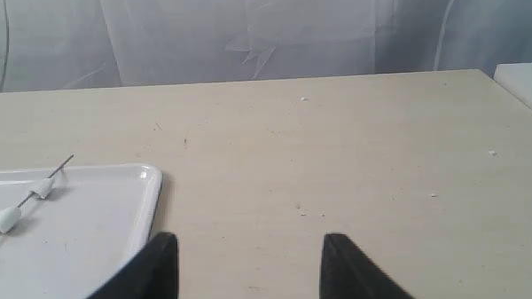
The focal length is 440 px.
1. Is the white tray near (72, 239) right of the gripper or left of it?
Left, I think.
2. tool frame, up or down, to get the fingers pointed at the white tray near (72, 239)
Move the gripper down.
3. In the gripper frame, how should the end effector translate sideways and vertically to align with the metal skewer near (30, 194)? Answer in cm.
Shift 22.1cm left and 12.8cm down.
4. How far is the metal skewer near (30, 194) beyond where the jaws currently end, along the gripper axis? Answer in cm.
30.1cm ahead.
